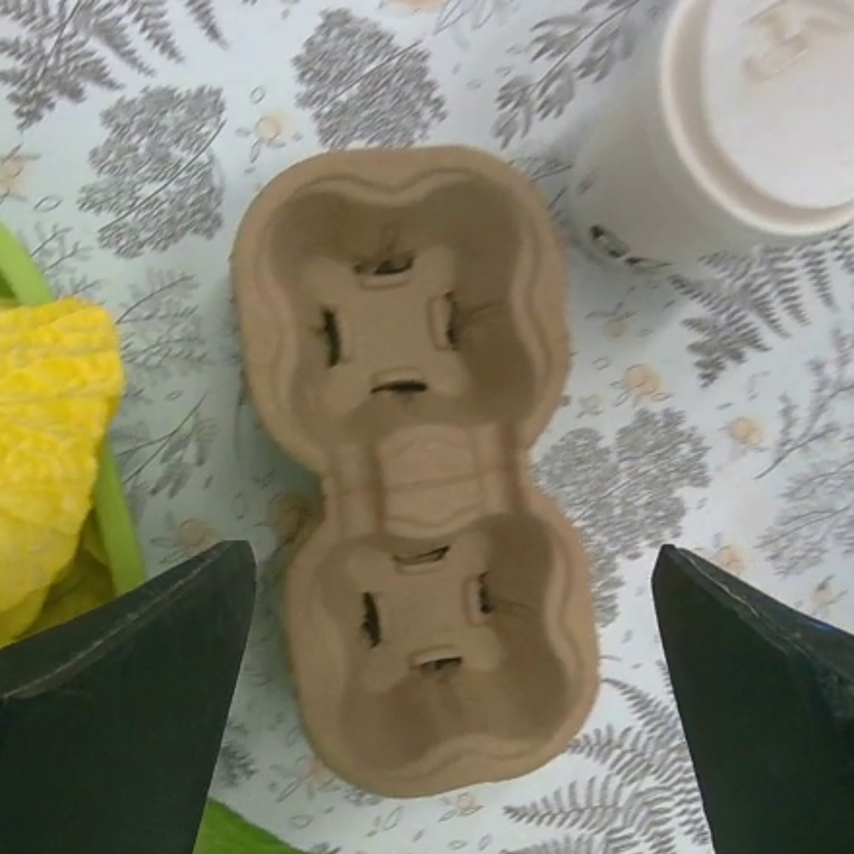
Input: Approach-axis distance from fingertips to the cup, please.
Output: 140 mm
Input: Along the approach axis only, how far from the fingertips to the white lid?
Output: 157 mm
Input: Where is the white lid left-right relative to the gripper fingers, and how far?
Output: 103 mm to the right
